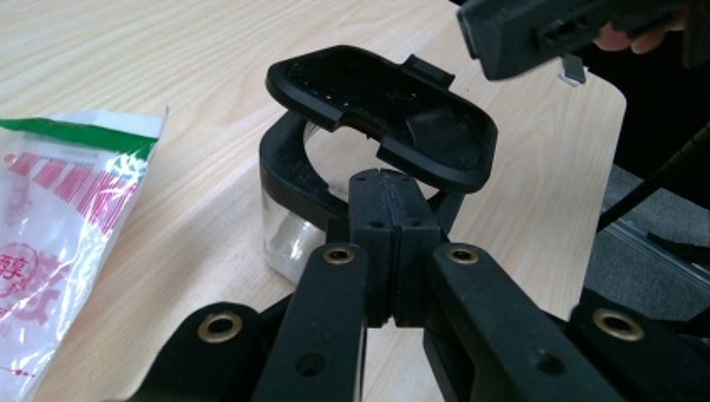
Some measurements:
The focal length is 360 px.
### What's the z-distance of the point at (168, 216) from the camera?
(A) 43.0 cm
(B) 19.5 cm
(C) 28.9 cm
B

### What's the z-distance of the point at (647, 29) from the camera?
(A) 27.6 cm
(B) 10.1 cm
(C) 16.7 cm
C

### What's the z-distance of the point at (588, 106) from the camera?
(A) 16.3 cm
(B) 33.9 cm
B

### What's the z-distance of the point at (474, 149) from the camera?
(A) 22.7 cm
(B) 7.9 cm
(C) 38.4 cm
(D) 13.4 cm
D

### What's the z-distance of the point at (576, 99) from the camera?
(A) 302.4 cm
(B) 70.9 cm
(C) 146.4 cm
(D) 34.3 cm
D

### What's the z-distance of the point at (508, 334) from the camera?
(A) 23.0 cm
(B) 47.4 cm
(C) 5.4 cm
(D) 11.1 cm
C

